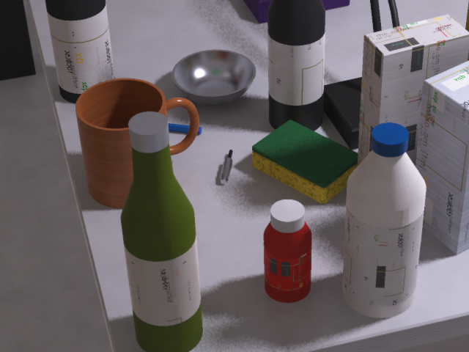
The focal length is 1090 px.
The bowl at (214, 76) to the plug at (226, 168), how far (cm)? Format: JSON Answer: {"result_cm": 17.7}
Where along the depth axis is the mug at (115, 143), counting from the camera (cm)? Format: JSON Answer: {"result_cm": 104.7}
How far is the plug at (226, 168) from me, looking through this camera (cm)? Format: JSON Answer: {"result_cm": 113.1}
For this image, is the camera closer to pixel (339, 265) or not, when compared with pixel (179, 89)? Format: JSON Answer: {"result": true}
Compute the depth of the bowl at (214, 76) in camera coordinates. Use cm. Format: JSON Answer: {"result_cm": 127.1}
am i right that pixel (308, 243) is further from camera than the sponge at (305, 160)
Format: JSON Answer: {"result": false}
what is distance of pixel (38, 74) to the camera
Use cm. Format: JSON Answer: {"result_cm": 255.4}
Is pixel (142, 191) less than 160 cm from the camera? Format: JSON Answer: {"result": true}
